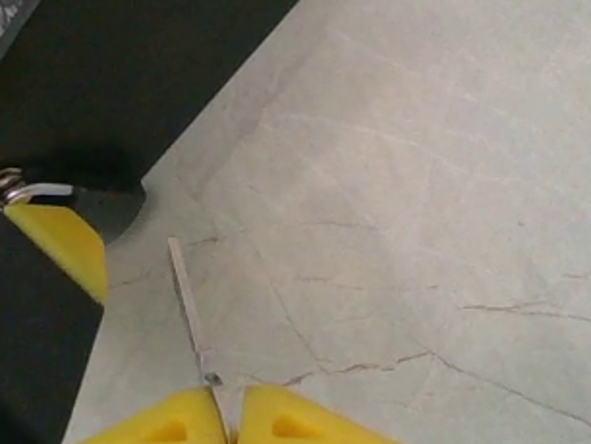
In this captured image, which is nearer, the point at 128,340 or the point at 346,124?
the point at 346,124

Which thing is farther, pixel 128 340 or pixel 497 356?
pixel 128 340

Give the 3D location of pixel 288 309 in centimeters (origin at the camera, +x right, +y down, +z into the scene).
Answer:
(-0.3, 2.7, 24.0)

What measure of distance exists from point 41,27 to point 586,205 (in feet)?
0.467

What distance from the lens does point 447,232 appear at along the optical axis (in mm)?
209

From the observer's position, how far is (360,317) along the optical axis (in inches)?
8.85

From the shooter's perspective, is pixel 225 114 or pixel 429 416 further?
pixel 225 114

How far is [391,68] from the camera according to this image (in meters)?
0.219

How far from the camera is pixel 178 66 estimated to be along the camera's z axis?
23.3 centimetres

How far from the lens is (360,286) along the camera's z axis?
225mm

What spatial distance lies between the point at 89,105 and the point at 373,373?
0.377 ft

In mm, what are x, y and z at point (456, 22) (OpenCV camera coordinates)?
(44, -55, 207)

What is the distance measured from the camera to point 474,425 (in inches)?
8.07

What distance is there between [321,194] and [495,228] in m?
0.054

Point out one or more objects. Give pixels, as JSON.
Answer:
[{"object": "key", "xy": [192, 307]}]

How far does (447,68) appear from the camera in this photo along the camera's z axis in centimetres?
20.9

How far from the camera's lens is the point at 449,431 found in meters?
0.209

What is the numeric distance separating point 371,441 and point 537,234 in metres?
0.128
